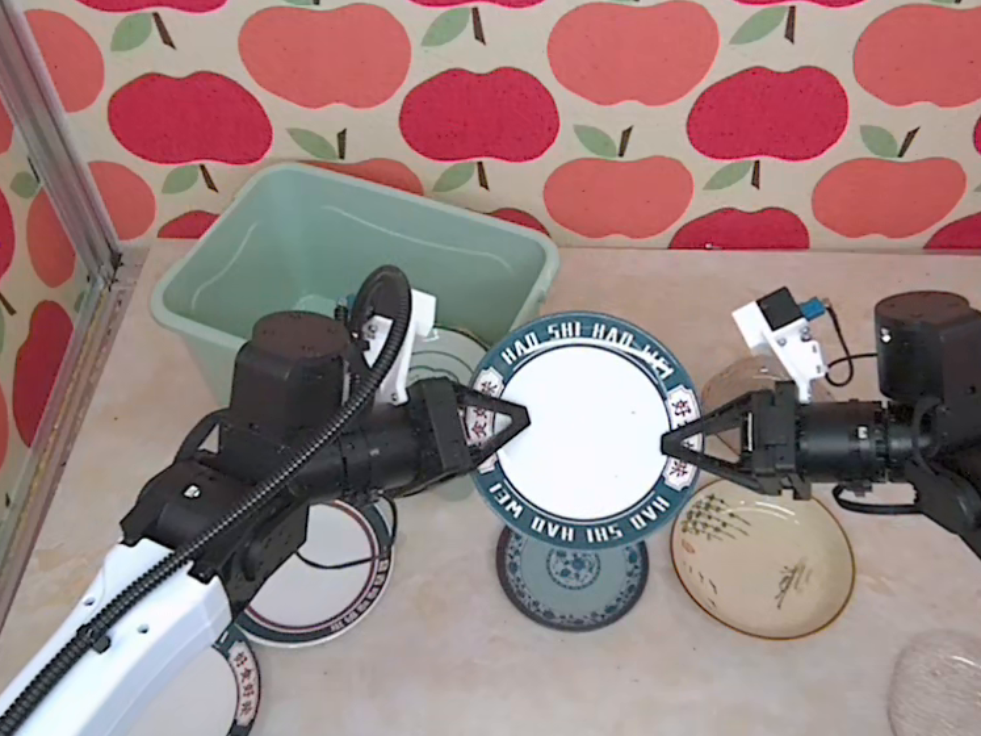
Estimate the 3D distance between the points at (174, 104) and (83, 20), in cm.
12.5
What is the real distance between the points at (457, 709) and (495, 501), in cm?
29.4
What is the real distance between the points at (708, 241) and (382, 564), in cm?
61.2
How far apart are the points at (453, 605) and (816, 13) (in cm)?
72.6
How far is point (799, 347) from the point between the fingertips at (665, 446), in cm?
12.1
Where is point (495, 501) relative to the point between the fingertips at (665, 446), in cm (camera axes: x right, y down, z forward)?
-12.6, 3.5, -3.6
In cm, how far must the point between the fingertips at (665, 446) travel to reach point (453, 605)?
33.1
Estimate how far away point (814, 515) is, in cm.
96.6
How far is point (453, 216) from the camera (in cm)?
101.0
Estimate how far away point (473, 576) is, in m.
0.95
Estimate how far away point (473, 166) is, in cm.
118.0
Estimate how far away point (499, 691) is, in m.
0.89
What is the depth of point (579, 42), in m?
1.05
